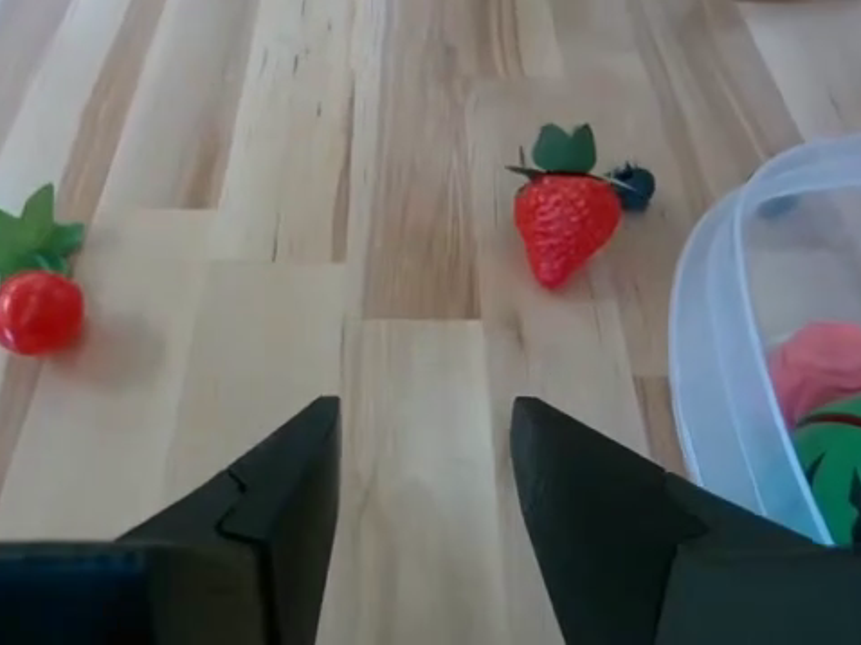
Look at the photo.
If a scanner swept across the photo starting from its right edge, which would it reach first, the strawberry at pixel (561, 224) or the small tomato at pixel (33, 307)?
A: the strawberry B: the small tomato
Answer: A
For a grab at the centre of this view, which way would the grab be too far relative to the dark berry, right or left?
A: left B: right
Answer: A
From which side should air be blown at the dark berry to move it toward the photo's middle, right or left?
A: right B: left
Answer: A
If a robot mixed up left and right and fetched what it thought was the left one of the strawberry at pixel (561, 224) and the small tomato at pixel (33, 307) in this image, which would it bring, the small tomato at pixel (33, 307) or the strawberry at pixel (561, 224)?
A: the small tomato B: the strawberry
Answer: B
